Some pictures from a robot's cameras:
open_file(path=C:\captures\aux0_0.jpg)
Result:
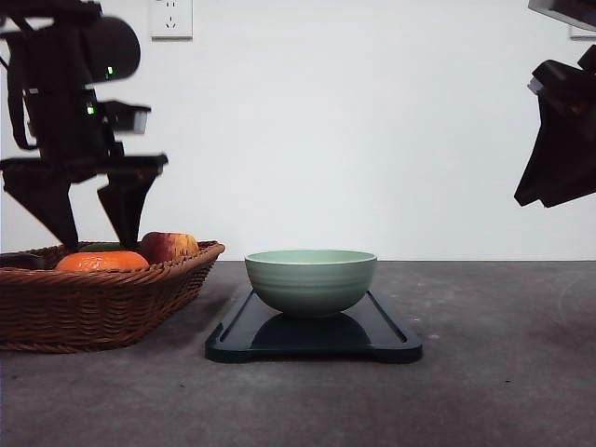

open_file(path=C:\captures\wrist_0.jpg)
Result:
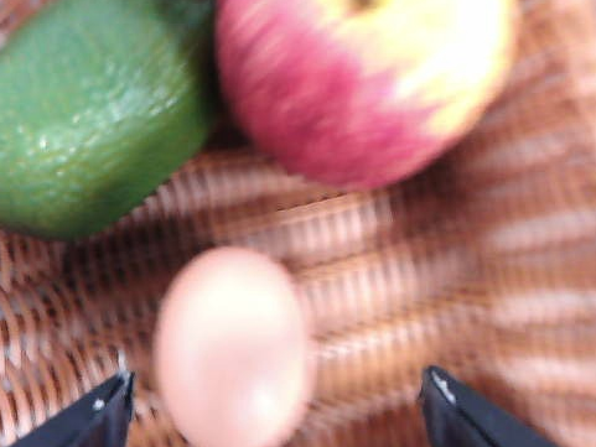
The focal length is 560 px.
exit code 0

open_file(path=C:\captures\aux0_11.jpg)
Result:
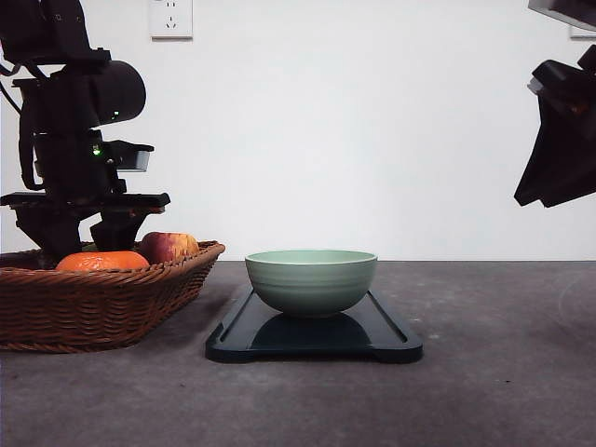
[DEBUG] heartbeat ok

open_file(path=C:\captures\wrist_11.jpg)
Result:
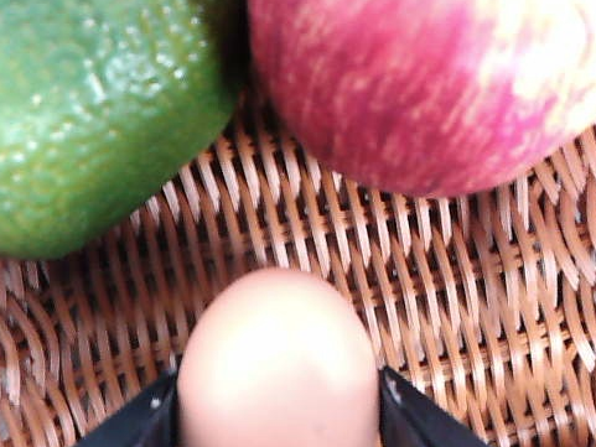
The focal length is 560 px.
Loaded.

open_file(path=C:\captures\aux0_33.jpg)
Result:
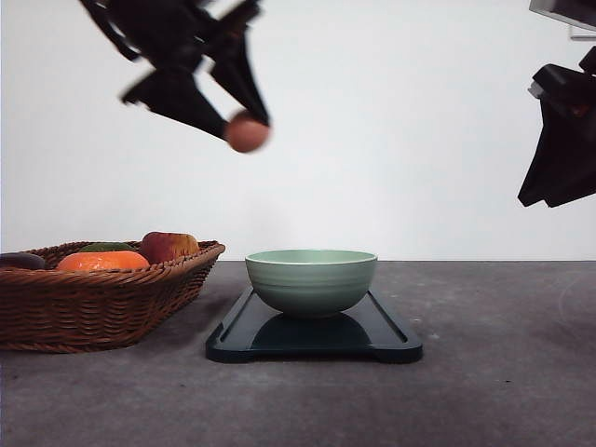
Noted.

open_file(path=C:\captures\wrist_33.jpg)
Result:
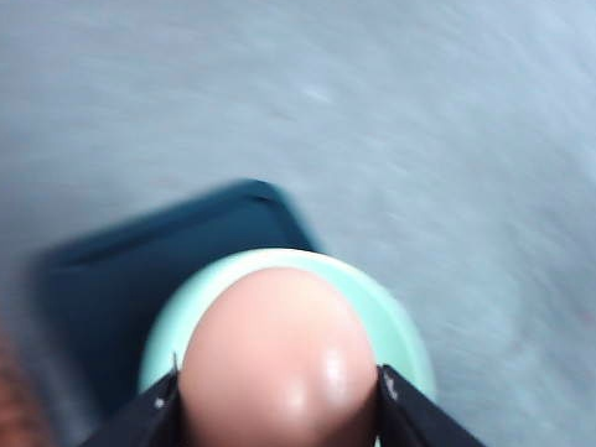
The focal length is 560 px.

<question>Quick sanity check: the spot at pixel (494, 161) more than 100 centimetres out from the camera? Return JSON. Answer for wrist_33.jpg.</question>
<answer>{"answer": false}</answer>
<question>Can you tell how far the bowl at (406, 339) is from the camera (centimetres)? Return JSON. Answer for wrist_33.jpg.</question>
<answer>{"answer_cm": 29.1}</answer>
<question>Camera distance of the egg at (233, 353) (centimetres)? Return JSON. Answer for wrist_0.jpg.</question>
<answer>{"answer_cm": 14.3}</answer>
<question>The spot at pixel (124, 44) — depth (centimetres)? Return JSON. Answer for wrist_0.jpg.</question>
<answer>{"answer_cm": 13.5}</answer>
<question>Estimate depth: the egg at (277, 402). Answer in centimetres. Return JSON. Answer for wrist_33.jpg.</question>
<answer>{"answer_cm": 10.5}</answer>
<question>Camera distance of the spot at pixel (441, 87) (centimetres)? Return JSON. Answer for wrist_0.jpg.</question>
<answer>{"answer_cm": 12.2}</answer>
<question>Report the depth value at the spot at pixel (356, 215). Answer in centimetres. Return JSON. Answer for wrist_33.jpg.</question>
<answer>{"answer_cm": 40.1}</answer>
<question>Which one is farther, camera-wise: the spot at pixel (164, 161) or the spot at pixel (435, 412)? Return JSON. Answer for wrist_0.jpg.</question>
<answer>{"answer": "spot at pixel (164, 161)"}</answer>
